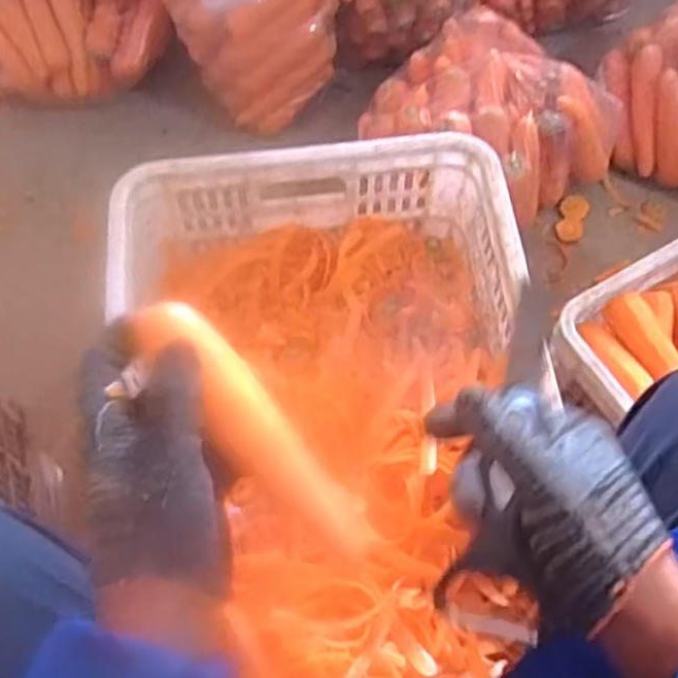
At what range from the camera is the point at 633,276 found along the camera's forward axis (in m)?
0.774

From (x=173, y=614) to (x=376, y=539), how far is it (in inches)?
14.71

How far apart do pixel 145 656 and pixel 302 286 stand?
0.589 m

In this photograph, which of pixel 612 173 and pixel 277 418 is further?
pixel 612 173

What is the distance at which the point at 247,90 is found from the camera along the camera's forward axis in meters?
1.118

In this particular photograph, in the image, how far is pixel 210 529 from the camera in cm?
33.4

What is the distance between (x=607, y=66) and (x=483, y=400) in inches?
39.05

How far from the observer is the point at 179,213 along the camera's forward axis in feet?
2.791

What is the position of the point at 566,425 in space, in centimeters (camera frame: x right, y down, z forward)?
(11.9, 4.6, 38.4)

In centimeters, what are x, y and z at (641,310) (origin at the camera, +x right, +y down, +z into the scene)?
(31.3, -2.8, 77.3)

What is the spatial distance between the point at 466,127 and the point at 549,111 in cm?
13.0

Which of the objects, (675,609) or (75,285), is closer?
(675,609)

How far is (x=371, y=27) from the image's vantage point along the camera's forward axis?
120.1 cm

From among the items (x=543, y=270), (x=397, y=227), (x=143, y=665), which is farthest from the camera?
(x=543, y=270)

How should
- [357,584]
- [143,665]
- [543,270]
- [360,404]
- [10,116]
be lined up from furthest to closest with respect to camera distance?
1. [10,116]
2. [543,270]
3. [360,404]
4. [357,584]
5. [143,665]

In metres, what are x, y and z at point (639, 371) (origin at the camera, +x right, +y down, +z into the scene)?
(0.300, 0.034, 0.742)

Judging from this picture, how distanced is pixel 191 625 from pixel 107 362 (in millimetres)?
144

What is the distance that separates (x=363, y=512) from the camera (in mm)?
683

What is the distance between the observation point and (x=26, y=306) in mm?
1083

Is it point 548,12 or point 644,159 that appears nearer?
point 644,159

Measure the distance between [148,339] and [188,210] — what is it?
1.662 feet

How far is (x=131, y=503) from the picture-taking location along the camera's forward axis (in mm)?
320

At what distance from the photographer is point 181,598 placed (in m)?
0.318
